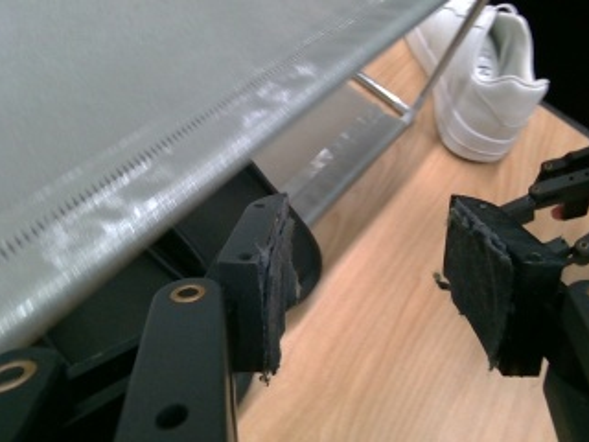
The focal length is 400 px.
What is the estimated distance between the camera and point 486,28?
15.13 inches

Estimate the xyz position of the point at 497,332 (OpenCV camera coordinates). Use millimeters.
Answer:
(41, 22, 76)

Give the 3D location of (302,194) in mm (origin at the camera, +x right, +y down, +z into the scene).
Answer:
(9, -24, 368)

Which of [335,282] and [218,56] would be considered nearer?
[218,56]

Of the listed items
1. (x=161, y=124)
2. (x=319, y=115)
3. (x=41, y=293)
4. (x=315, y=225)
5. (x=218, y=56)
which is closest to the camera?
(x=41, y=293)

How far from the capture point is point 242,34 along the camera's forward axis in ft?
0.577

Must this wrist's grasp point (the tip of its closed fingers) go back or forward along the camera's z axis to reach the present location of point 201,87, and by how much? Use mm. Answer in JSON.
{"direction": "forward", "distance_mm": 47}

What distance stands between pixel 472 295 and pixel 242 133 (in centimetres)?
9.7

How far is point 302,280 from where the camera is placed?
0.957ft

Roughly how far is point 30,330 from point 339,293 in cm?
24.9

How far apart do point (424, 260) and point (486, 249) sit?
294mm

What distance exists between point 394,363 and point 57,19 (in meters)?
0.298

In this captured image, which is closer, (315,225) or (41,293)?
(41,293)

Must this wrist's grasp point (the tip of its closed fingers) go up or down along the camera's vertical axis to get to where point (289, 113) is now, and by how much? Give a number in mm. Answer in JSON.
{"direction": "up", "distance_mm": 43}

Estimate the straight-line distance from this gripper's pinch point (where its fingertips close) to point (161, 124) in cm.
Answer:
8.4

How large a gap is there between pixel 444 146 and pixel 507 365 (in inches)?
15.71

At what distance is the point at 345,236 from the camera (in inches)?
14.17

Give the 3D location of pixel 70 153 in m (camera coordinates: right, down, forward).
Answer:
(-0.072, -0.022, 0.136)

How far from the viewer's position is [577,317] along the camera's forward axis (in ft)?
0.201

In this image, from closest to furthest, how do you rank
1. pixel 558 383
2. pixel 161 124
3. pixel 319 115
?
pixel 558 383 → pixel 161 124 → pixel 319 115

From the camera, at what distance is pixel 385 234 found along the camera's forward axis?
0.368 meters

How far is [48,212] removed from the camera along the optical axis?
12.5 centimetres

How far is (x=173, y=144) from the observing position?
0.142 metres

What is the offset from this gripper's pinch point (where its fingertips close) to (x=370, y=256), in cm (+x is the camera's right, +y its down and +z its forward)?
(4.9, 3.0, 24.4)

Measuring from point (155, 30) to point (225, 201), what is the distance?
0.157m

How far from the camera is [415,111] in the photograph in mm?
441
